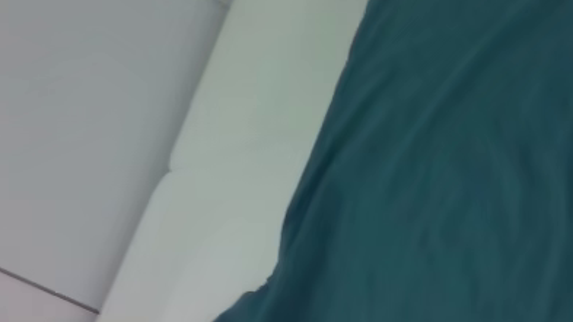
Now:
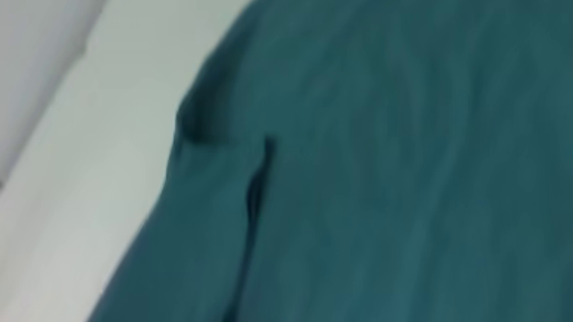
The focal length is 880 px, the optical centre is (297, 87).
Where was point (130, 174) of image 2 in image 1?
[225, 293]
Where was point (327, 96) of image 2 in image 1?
[417, 203]
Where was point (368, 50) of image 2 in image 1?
[454, 152]
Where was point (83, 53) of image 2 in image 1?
[168, 171]
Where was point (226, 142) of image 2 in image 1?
[319, 256]
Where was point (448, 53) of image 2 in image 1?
[539, 151]
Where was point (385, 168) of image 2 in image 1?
[488, 277]
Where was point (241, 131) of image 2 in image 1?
[333, 244]
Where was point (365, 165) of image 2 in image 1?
[466, 274]
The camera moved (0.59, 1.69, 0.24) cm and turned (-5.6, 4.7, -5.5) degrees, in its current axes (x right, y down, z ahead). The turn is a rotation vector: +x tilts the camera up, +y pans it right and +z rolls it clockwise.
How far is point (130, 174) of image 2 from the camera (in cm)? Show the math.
In image 1: (225, 293)
Lens distortion: small
Corrected for the turn = (225, 293) rotated by (5.6, -4.7, 5.5) degrees = (138, 195)
Disparity in y = 195 - 174 = 21 px
Pixels from centre = 195 - 87 = 108 px
Depth = (focal length · move down - pixels from centre · move ahead) / disparity = (880 · 1.69 - 108 · 0.24) / 21 = (1487.2 - 25.92) / 21 = 1461.28 / 21 = 69.6 cm
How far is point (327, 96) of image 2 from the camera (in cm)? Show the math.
In image 1: (417, 203)
Lens distortion: small
Corrected for the turn = (417, 203) rotated by (5.6, -4.7, 5.5) degrees = (336, 123)
Disparity in y = 123 - 96 = 27 px
Pixels from centre = 123 - 87 = 36 px
Depth = (focal length · move down - pixels from centre · move ahead) / disparity = (880 · 1.69 - 36 · 0.24) / 27 = (1487.2 - 8.64) / 27 = 1478.56 / 27 = 54.8 cm
